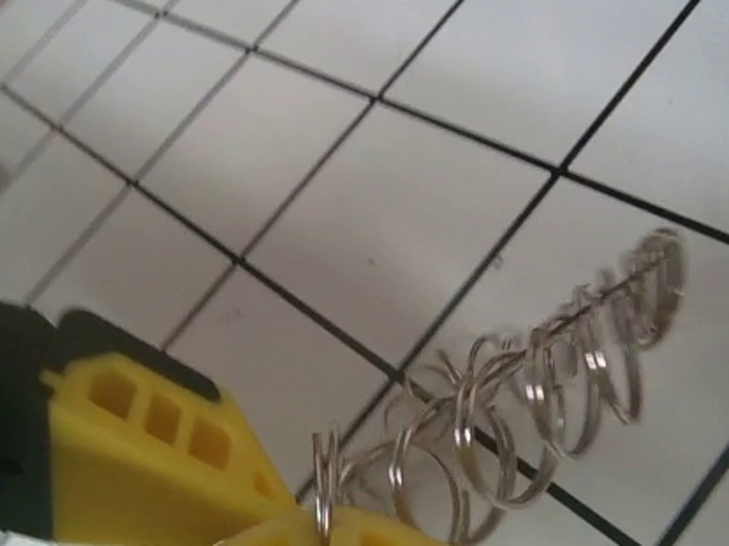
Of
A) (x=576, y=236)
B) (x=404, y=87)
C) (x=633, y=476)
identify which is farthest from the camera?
(x=404, y=87)

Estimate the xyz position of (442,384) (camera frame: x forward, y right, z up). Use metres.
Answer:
(0.247, 0.027, -0.039)

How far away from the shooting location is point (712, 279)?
231 millimetres

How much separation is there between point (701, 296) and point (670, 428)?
0.148ft

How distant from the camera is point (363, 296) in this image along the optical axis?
0.911 feet

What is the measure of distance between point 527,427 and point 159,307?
0.577 feet

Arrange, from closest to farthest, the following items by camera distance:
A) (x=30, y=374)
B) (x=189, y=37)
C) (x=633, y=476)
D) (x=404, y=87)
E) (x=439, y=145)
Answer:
1. (x=30, y=374)
2. (x=633, y=476)
3. (x=439, y=145)
4. (x=404, y=87)
5. (x=189, y=37)

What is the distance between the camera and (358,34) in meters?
0.359

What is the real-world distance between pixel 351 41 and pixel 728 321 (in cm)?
22.5

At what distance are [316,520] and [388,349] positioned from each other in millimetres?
179

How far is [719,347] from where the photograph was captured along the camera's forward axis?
0.220 metres

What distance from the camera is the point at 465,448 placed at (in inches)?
9.19

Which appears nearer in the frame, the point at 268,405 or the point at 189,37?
the point at 268,405

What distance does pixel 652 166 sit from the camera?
0.259 meters

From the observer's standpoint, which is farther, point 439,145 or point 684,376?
point 439,145

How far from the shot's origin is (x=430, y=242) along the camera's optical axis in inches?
10.98

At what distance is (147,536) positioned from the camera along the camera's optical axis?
0.152 meters

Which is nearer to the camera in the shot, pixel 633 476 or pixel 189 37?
pixel 633 476

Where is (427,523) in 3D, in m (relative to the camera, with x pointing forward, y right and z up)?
(0.227, 0.020, -0.082)

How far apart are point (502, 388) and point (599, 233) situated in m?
0.066

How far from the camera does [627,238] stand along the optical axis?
24.9 centimetres

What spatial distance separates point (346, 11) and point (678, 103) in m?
0.180

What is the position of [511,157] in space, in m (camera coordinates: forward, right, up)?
(0.285, 0.058, 0.046)
